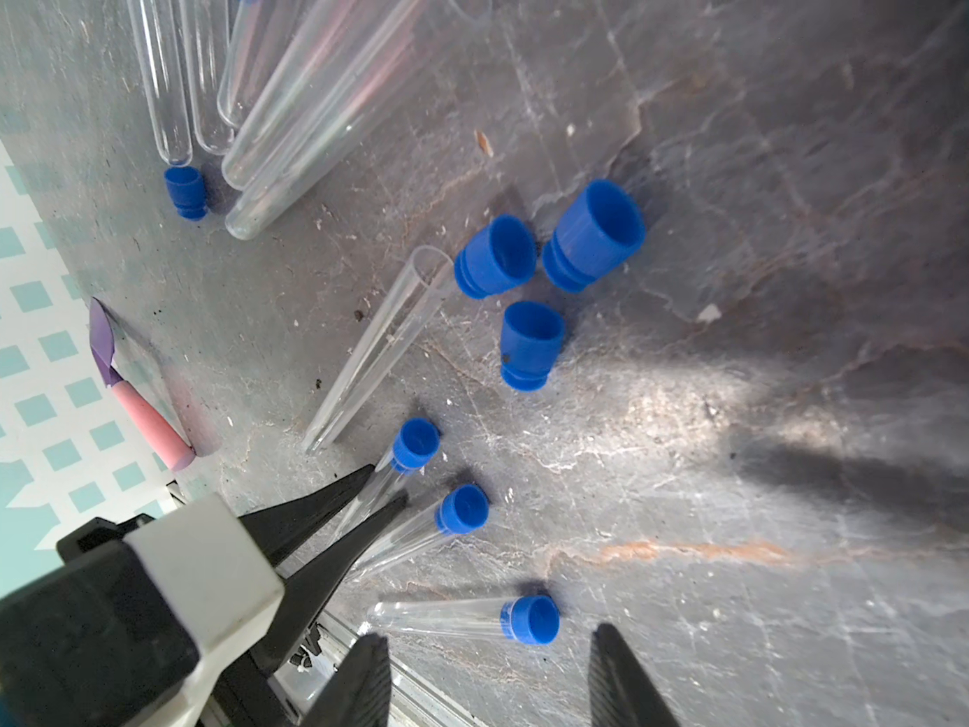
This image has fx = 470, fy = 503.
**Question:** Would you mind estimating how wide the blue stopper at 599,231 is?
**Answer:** 15 mm.

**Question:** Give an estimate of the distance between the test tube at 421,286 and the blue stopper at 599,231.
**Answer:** 76 mm.

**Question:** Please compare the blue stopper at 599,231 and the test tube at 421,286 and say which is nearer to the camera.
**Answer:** The blue stopper.

